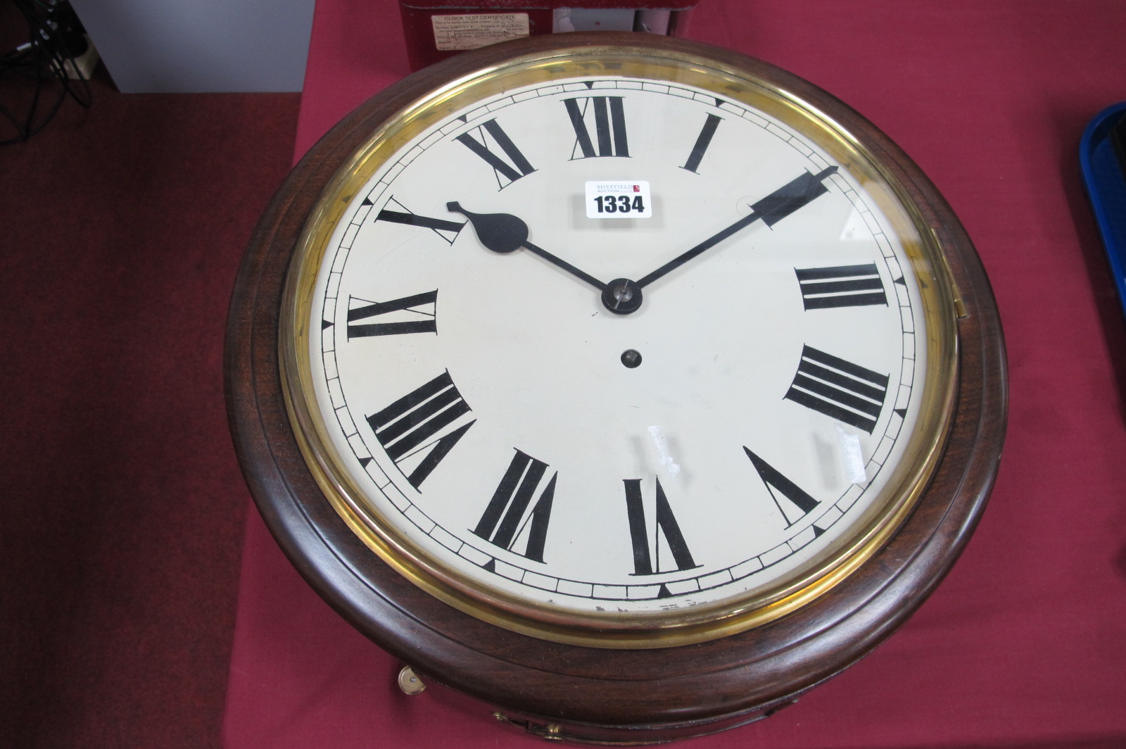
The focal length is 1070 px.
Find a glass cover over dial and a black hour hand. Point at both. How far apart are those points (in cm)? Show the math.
Glass cover over dial: at (619, 350), depth ≈ 51.4 cm
Black hour hand: at (514, 239), depth ≈ 53.7 cm
Gap across the image ≈ 7.7 cm
Depth gap = 53.7 - 51.4 = 2.3 cm
Total distance = sqrt(gap across the image^2 + depth gap^2) = sqrt(7.7^2 + 2.3^2) = 8.0 cm
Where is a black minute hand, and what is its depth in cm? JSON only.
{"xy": [758, 212], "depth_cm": 55.1}
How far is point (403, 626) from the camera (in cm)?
45.4
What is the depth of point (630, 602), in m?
0.457
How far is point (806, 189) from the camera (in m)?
0.558
